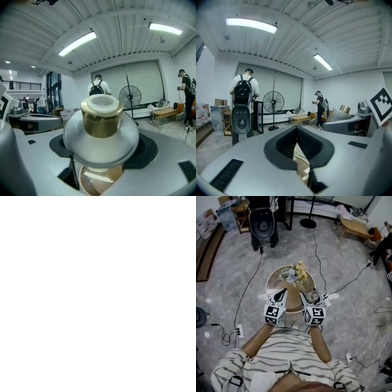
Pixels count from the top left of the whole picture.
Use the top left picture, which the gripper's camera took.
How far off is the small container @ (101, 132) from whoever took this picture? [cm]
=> 5.8
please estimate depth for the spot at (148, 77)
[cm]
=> 198.6
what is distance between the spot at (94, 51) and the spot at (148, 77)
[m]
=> 2.554
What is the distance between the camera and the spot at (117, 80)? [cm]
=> 253.0
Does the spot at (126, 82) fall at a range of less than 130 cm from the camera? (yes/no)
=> no
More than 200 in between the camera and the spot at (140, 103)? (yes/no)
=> no
